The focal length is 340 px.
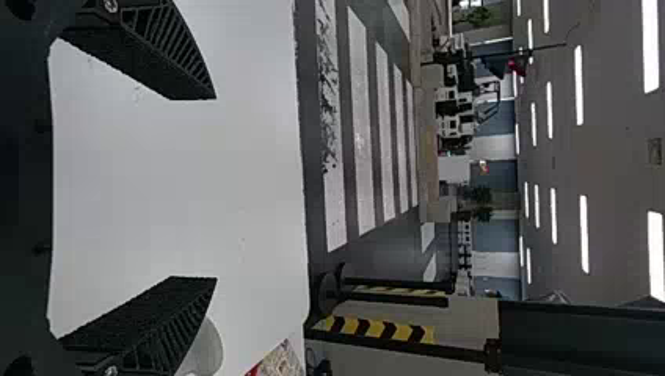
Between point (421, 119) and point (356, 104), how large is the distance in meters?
3.77

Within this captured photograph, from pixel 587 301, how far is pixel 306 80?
5867 millimetres

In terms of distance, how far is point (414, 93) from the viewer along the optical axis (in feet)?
21.29

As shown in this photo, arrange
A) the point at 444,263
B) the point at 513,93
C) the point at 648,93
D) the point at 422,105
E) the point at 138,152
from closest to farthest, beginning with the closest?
1. the point at 138,152
2. the point at 648,93
3. the point at 422,105
4. the point at 444,263
5. the point at 513,93

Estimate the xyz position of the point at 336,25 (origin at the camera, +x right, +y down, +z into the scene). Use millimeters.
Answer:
(-12, -1412, 2977)

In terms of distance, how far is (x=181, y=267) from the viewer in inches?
17.49

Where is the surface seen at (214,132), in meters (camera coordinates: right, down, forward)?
(-0.185, -0.081, 0.509)

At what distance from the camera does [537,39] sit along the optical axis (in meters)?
8.60

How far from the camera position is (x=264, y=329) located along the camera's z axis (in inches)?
23.87

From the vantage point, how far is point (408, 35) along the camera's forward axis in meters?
6.22

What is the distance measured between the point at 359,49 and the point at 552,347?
3.12 m

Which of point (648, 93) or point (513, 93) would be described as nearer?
point (648, 93)

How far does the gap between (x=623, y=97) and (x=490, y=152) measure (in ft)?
33.38

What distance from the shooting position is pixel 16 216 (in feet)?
0.33

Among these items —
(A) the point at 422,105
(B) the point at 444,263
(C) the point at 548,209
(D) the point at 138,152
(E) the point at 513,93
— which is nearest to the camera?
(D) the point at 138,152

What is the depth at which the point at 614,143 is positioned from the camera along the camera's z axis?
13.781 feet

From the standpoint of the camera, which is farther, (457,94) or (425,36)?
(457,94)

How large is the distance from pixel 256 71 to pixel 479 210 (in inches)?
581.89

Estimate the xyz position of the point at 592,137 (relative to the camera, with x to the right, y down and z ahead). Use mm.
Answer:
(3780, -738, 5021)

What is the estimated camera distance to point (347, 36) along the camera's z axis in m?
3.22

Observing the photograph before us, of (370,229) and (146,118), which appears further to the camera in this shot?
(370,229)

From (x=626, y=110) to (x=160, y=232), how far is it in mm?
4976

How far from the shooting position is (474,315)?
251.7cm
